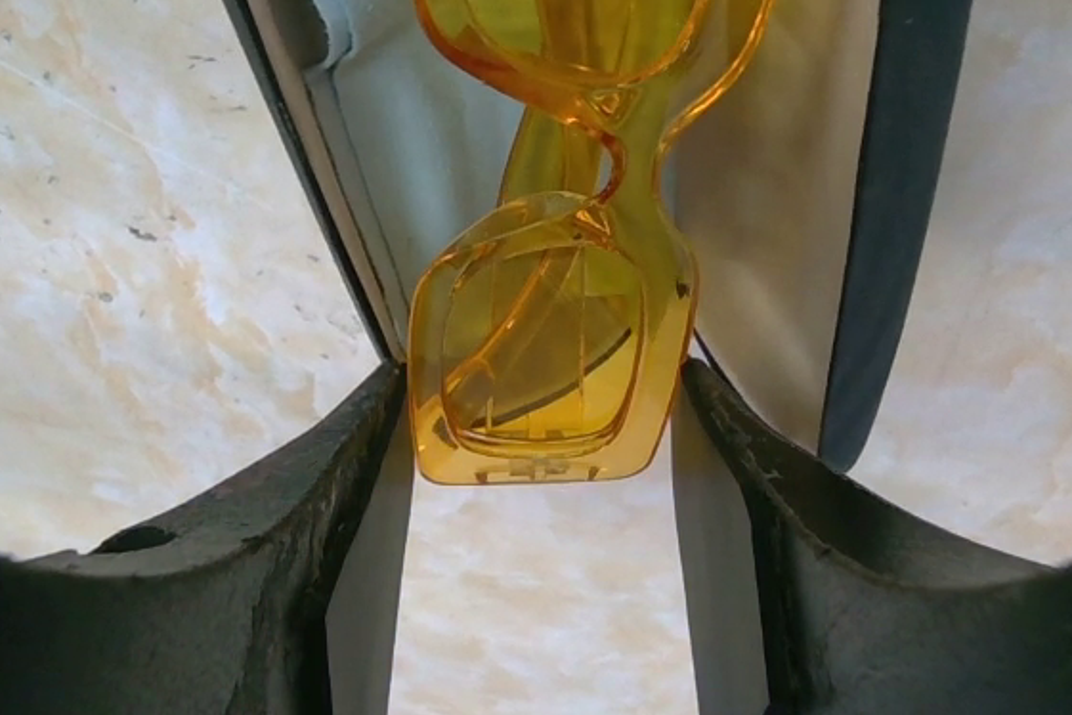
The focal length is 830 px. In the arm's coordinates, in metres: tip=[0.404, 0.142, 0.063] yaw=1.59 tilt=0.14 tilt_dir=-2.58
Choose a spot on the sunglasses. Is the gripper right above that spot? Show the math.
Sunglasses: at (553, 316)
Where the gripper would land: (548, 379)
Offset right in the image ≈ 0.001 m
Offset up in the image ≈ 0.021 m
Image right, in the arm's axes = (cos(yaw), sin(yaw)) = (cos(1.59), sin(1.59)) = (-0.019, 1.000)
Image up, in the arm's axes = (-sin(yaw), cos(yaw)) = (-1.000, -0.019)
Move = offset right × image right + offset up × image up = 0.001 × (-0.019, 1.000) + 0.021 × (-1.000, -0.019) = (-0.021, 0.001) m
Target = tip + move = (0.404, 0.142) + (-0.021, 0.001) = (0.383, 0.143) m
Distance to move = √((-0.021)² + 0.001²) = 0.021 m
Lined up (within 0.02 m)? 0.021 ≥ 0.02, so no
